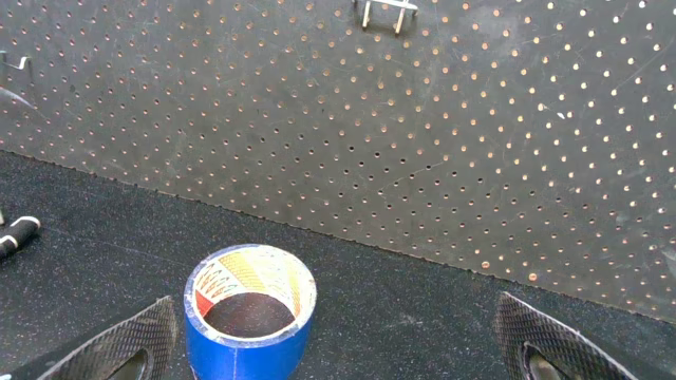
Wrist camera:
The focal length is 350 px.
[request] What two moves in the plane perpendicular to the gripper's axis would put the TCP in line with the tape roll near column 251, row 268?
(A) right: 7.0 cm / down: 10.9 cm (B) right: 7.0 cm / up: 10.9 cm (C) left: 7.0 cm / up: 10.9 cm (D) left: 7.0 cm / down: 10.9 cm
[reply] (D) left: 7.0 cm / down: 10.9 cm
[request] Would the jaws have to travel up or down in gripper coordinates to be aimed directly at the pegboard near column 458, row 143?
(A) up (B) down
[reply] (B) down
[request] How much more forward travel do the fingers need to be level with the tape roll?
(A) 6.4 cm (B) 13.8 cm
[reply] (B) 13.8 cm
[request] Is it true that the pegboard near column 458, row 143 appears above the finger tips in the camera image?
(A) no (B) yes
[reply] (B) yes
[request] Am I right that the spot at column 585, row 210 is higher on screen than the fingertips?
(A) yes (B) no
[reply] (A) yes
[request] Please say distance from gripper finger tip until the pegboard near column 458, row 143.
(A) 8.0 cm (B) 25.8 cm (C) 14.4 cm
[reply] (B) 25.8 cm
